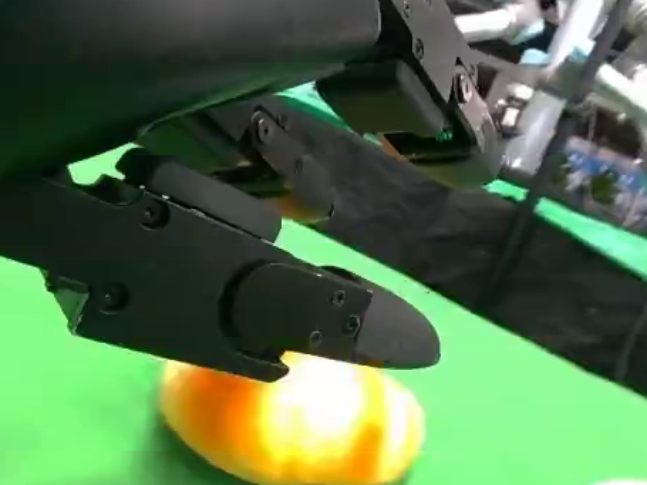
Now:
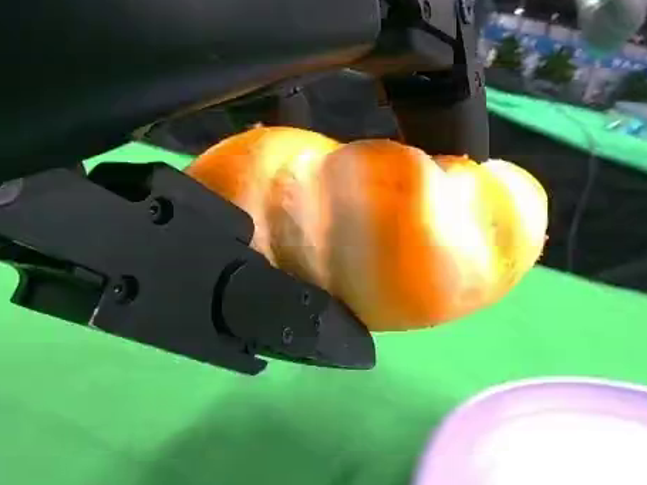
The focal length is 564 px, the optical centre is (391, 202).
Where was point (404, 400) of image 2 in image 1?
[525, 483]
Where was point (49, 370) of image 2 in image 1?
hidden
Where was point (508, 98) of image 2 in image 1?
[574, 217]
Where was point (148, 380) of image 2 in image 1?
hidden
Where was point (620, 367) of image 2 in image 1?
out of view
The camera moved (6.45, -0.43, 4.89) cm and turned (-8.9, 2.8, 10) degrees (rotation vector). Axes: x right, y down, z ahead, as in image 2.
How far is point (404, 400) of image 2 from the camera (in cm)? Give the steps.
Same point in image 1: (525, 483)
Lens distortion: small
Corrected for the turn = (525, 483) rotated by (8.9, -2.8, -10) degrees = (525, 356)
Parallax in x = 525 - 404 = 121 px
Pixels from centre = 525 - 391 = 134 px
Depth = (focal length * move right - pixels from centre * move ahead) / parallax = (564 * 6.45 - 134 * 4.89) / 121 = (3637.8 - 655.26) / 121 = 2982.54 / 121 = 24.6 cm
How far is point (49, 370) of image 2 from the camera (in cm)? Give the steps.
Same point in image 1: hidden, so can't triangulate
Estimated depth ≈ 20.8 cm
